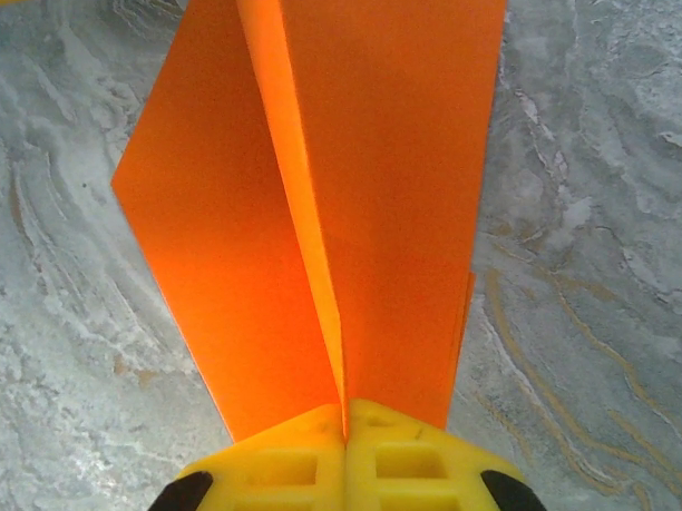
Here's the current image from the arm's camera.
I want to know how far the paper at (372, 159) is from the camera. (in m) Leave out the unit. 0.113
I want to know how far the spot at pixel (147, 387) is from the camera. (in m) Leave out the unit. 0.103
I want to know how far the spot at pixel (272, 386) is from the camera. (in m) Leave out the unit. 0.100
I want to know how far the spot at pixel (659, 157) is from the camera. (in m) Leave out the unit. 0.112
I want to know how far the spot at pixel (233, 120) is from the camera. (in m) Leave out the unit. 0.122
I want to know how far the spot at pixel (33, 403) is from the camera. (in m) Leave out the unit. 0.104
